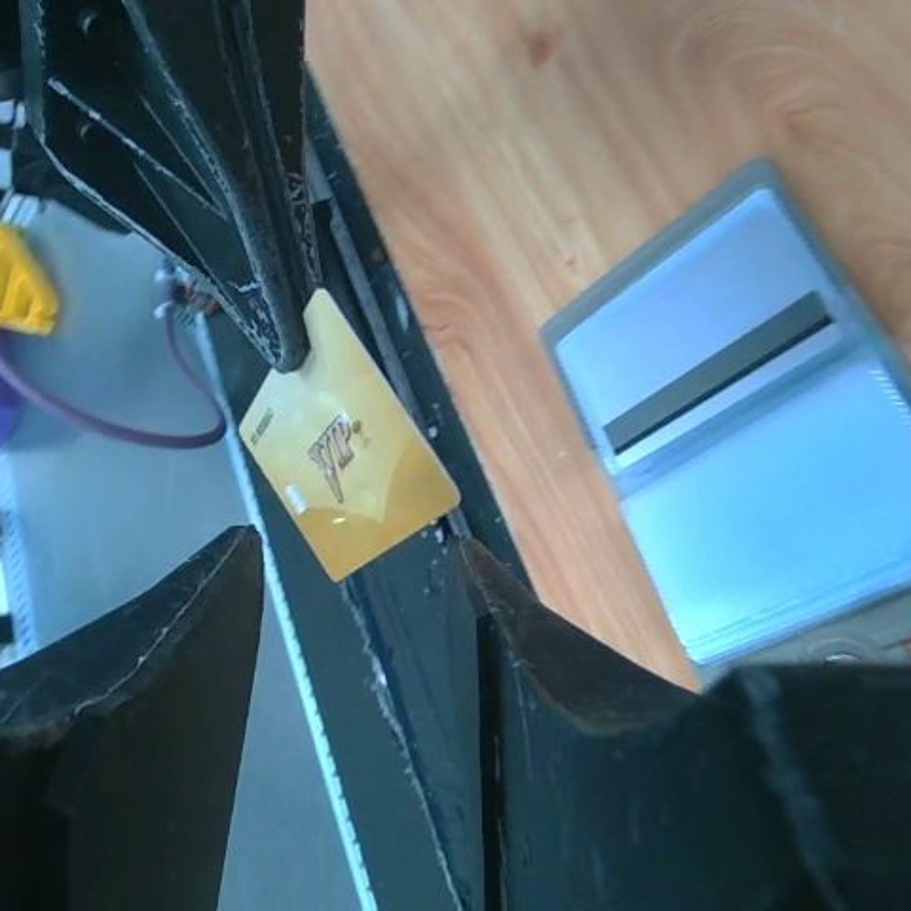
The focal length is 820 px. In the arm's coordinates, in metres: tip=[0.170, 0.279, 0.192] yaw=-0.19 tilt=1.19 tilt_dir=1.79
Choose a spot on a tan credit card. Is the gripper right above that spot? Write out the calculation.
Tan credit card: at (365, 488)
Where the gripper would land: (731, 556)
Gap right in the image ≈ -0.019 m
Gap up in the image ≈ 0.014 m
Image right, in the arm's axes = (cos(yaw), sin(yaw)) = (cos(-0.19), sin(-0.19)) = (0.982, -0.189)
Image up, in the arm's axes = (-sin(yaw), cos(yaw)) = (0.189, 0.982)
Move = gap right × image right + gap up × image up = -0.019 × (0.982, -0.189) + 0.014 × (0.189, 0.982) = (-0.016, 0.017) m
New position = tip + move = (0.170, 0.279) + (-0.016, 0.017) = (0.154, 0.296) m
Length of the move = √((-0.016)² + 0.017²) = 0.023 m
Lined up (within 0.02 m)? 0.023 ≥ 0.02, so no
